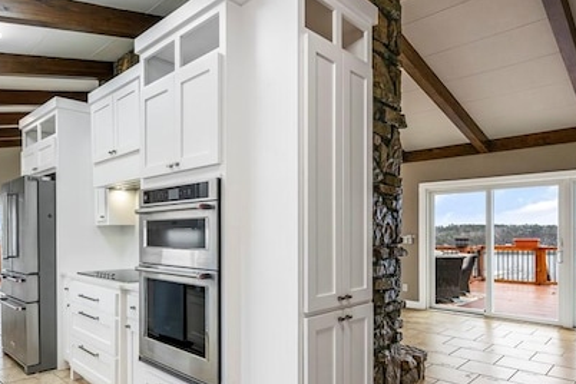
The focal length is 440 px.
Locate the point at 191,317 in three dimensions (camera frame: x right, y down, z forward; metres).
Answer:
(-0.53, 0.69, 2.30)

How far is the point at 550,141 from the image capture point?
6.32 meters

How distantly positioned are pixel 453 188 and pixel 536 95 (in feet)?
6.33

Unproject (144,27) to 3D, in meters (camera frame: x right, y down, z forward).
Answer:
(-1.10, -1.23, 3.31)

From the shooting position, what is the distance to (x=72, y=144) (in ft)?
12.8

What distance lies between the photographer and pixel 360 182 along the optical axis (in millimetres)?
2410

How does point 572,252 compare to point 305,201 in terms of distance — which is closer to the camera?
point 305,201

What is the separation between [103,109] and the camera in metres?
3.70

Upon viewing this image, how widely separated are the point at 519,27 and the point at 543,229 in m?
3.20

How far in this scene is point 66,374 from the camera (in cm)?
354

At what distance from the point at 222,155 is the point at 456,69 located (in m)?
3.84

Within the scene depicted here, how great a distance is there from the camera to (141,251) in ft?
8.71

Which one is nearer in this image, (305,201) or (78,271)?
(305,201)

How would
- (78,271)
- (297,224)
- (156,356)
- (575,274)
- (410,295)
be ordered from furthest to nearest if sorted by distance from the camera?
(410,295) > (575,274) > (78,271) > (156,356) > (297,224)

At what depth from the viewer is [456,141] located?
7039 mm

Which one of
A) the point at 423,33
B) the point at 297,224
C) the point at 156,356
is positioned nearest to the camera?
the point at 297,224

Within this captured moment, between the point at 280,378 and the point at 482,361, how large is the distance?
3199 mm

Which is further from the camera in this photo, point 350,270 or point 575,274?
point 575,274

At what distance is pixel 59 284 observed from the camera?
3.68m

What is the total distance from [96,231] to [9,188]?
0.94 metres

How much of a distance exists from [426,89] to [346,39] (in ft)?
9.51

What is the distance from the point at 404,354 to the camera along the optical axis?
11.8ft

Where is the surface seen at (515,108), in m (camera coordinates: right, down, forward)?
(2.71, -0.99, 5.87)
